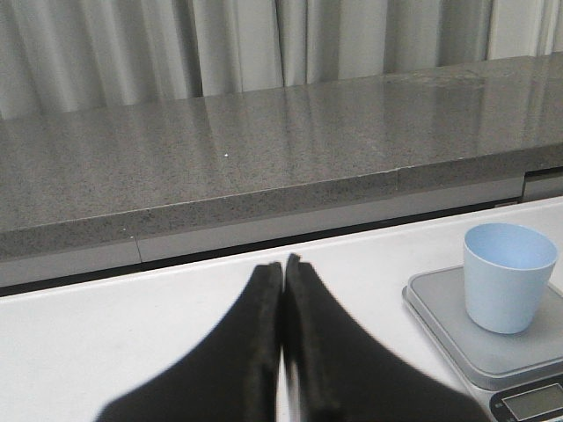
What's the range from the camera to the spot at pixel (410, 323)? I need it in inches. It's about 18.7 in away.
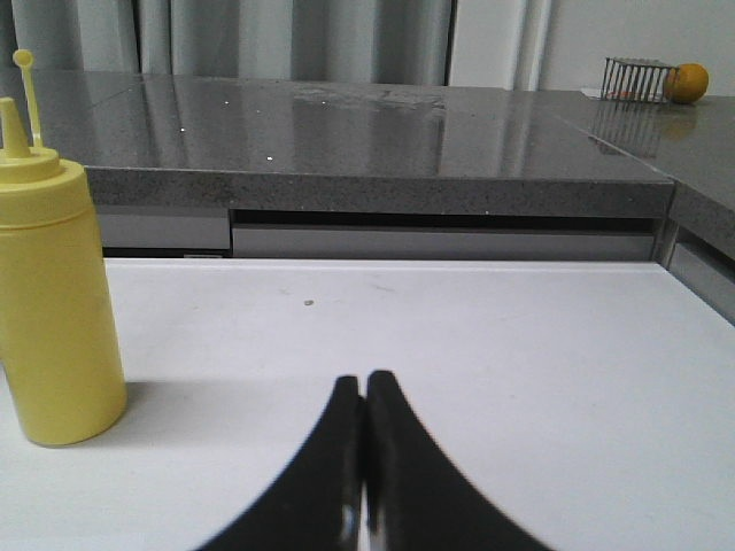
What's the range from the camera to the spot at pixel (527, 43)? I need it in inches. It's about 42.5 in away.
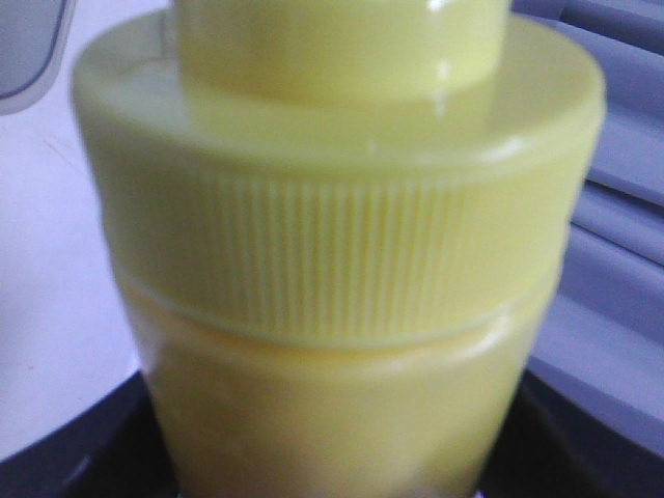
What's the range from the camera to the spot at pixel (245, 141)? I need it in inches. It's about 2.4 in away.
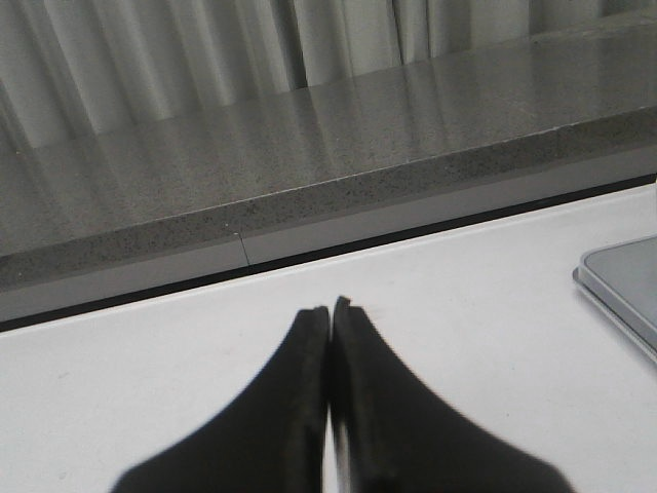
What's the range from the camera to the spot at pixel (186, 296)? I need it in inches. It's about 23.3 in away.
